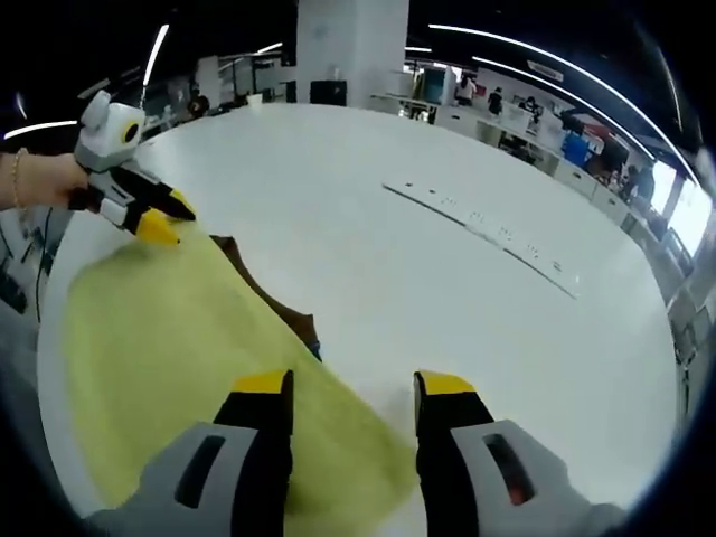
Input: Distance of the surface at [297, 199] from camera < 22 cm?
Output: No
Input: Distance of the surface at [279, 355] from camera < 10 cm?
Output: No
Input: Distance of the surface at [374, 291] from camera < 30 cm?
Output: Yes
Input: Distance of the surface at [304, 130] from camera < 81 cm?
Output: Yes
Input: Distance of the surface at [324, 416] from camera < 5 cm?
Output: No
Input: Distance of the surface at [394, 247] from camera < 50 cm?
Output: Yes
